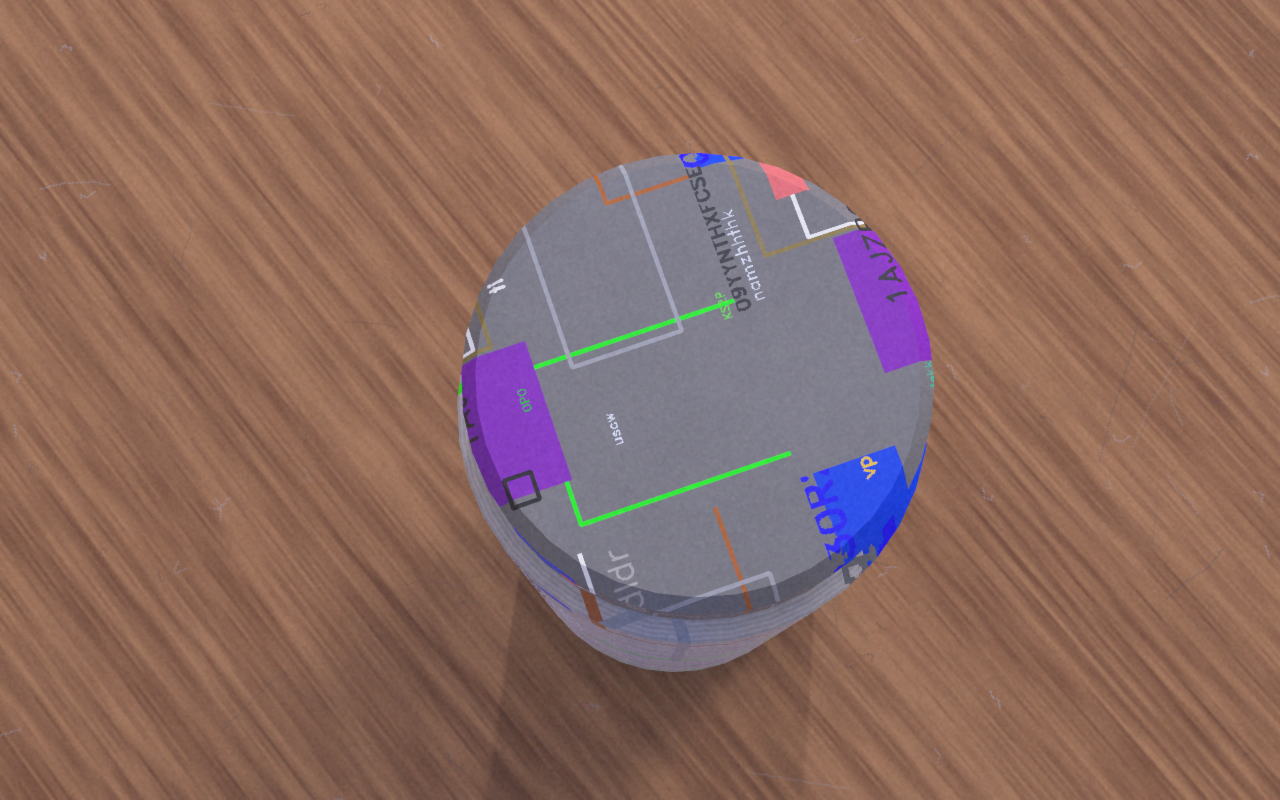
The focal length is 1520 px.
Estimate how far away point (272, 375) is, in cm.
34.9
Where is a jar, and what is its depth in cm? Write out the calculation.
Location: (694, 405)
Edges: (493, 532), (897, 262)
Apparent size = √((897 - 493)² + (532 - 262)²) = 486 px
Real size ≈ 6.5 cm
Depth = focal length · real size / apparent size = 1520 · 6.5 / 486 = 20.3 cm
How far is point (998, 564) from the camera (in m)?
0.340
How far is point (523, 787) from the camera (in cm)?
33.0
